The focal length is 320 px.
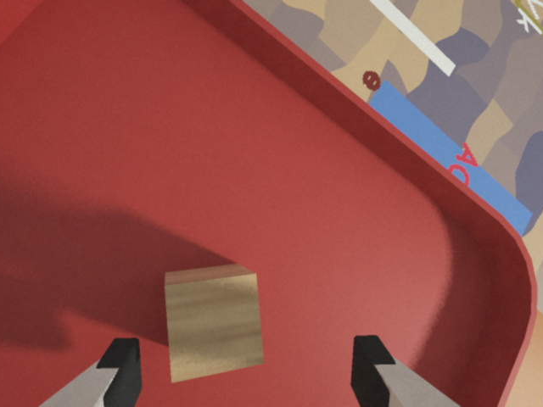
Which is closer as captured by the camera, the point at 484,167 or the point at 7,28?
the point at 7,28

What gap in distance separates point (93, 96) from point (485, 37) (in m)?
0.210

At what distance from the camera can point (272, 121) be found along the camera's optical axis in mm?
144

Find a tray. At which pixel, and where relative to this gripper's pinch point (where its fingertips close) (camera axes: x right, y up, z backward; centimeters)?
(171,175), offset (-3.2, 6.4, -2.1)

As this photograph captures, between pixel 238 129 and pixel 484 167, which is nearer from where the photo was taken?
pixel 238 129

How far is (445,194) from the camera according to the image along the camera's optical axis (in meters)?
0.158

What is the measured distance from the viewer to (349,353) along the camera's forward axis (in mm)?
148

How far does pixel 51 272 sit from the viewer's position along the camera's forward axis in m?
0.113

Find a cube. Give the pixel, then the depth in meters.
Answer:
(212, 320), 0.102 meters

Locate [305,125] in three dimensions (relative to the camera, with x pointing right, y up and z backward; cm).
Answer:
(1.5, 3.6, -14.9)

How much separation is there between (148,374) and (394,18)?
203 millimetres

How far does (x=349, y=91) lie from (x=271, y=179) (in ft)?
0.157

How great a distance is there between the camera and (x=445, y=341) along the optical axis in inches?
6.48

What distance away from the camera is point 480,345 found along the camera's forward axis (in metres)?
0.167

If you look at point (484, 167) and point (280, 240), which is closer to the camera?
point (280, 240)

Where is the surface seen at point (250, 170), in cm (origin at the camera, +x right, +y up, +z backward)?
(-0.9, 1.4, -13.9)

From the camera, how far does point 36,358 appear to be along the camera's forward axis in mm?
110

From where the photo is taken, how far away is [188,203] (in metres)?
0.130

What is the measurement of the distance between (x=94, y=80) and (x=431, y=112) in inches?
6.38
